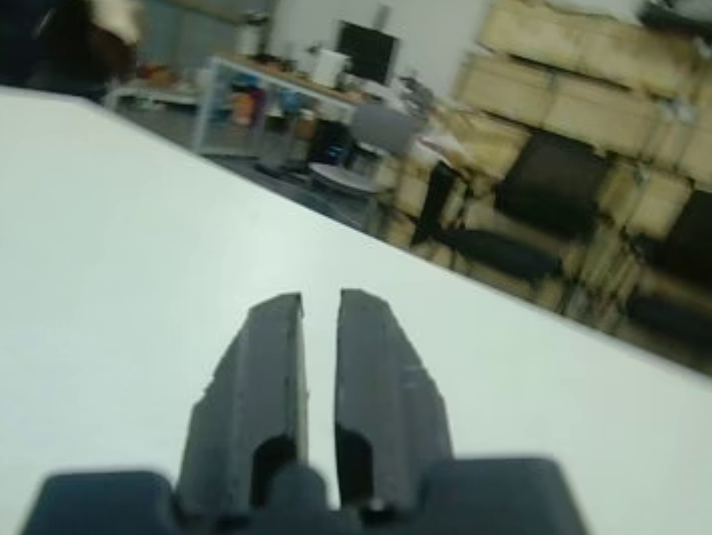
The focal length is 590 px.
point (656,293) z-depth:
294 centimeters
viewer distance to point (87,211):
53 centimeters
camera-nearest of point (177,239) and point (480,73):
Point (177,239)
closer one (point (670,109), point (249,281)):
Point (249,281)
